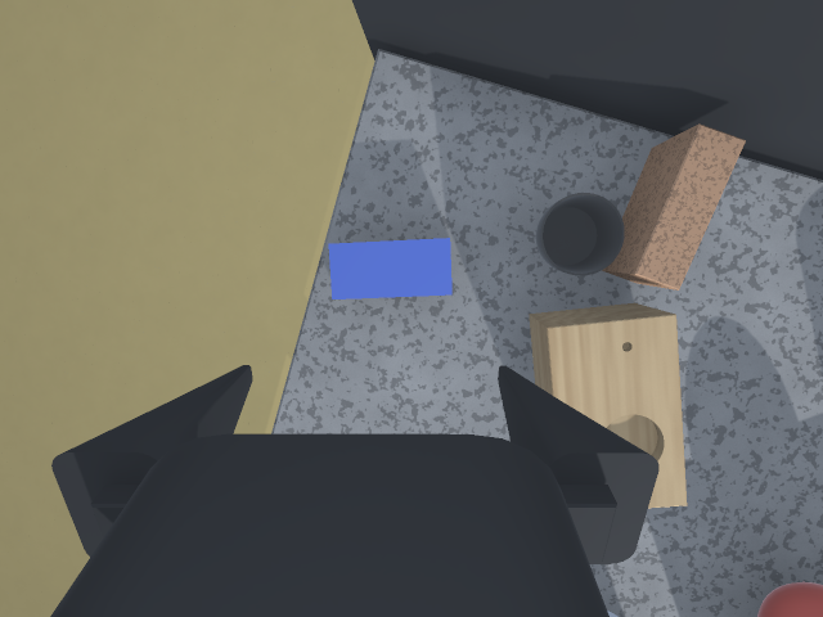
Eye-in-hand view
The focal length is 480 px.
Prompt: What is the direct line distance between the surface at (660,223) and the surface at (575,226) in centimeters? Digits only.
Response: 6.1

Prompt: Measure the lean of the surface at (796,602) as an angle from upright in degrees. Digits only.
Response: 1

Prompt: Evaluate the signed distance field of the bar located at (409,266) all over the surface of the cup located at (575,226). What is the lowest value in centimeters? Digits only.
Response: 5.1

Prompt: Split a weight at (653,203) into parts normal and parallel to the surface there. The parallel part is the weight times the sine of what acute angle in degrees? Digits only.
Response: 90

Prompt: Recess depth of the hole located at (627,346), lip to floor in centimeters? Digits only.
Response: 0.5

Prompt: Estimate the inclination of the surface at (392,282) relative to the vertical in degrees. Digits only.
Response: 90

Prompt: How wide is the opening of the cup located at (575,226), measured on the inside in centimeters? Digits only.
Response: 4.4

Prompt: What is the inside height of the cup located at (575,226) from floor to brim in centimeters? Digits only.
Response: 3.2

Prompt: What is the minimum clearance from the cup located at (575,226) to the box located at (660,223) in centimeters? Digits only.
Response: 0.5

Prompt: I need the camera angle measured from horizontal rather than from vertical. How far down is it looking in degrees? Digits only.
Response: 82

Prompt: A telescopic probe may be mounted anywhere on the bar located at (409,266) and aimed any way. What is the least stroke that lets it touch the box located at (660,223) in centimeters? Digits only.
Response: 9.4

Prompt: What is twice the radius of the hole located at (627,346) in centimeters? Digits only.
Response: 0.5

